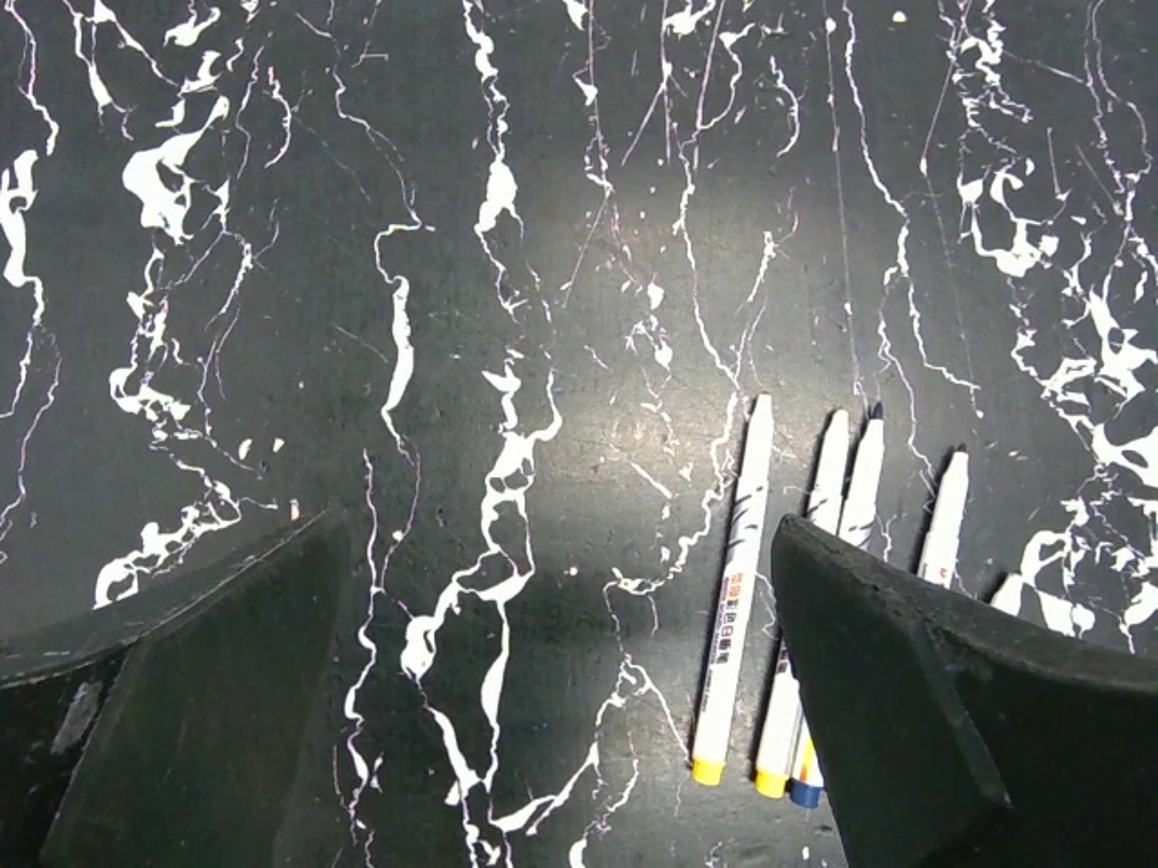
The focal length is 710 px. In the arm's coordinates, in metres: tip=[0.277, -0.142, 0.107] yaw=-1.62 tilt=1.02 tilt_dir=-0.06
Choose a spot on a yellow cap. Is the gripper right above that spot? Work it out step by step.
Yellow cap: at (706, 773)
Spot straight below the gripper: (557, 536)
Offset right in the image ≈ 0.049 m
Offset up in the image ≈ -0.075 m
Image right, in the arm's axes = (cos(yaw), sin(yaw)) = (cos(-1.62), sin(-1.62)) = (-0.049, -0.999)
Image up, in the arm's axes = (-sin(yaw), cos(yaw)) = (0.999, -0.049)
Move = offset right × image right + offset up × image up = 0.049 × (-0.049, -0.999) + (-0.075) × (0.999, -0.049) = (-0.077, -0.045) m
Target = tip + move = (0.277, -0.142) + (-0.077, -0.045) = (0.200, -0.187) m
Distance to move = √((-0.077)² + (-0.045)²) = 0.089 m
Lined up (within 0.02 m)? 0.089 ≥ 0.02, so no
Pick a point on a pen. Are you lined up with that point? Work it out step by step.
Pen: at (713, 724)
Spot straight below the gripper: (557, 536)
Offset right in the image ≈ 0.051 m
Offset up in the image ≈ -0.060 m
Image right, in the arm's axes = (cos(yaw), sin(yaw)) = (cos(-1.62), sin(-1.62)) = (-0.049, -0.999)
Image up, in the arm's axes = (-sin(yaw), cos(yaw)) = (0.999, -0.049)
Move = offset right × image right + offset up × image up = 0.051 × (-0.049, -0.999) + (-0.060) × (0.999, -0.049) = (-0.062, -0.048) m
Target = tip + move = (0.277, -0.142) + (-0.062, -0.048) = (0.215, -0.190) m
Distance to move = √((-0.062)² + (-0.048)²) = 0.078 m
Lined up (within 0.02 m)? 0.078 ≥ 0.02, so no
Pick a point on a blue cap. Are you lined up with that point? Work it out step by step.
Blue cap: at (802, 794)
Spot straight below the gripper: (557, 536)
Offset right in the image ≈ 0.080 m
Offset up in the image ≈ -0.082 m
Image right, in the arm's axes = (cos(yaw), sin(yaw)) = (cos(-1.62), sin(-1.62)) = (-0.049, -0.999)
Image up, in the arm's axes = (-sin(yaw), cos(yaw)) = (0.999, -0.049)
Move = offset right × image right + offset up × image up = 0.080 × (-0.049, -0.999) + (-0.082) × (0.999, -0.049) = (-0.086, -0.076) m
Target = tip + move = (0.277, -0.142) + (-0.086, -0.076) = (0.191, -0.218) m
Distance to move = √((-0.086)² + (-0.076)²) = 0.115 m
Lined up (within 0.02 m)? 0.115 ≥ 0.02, so no
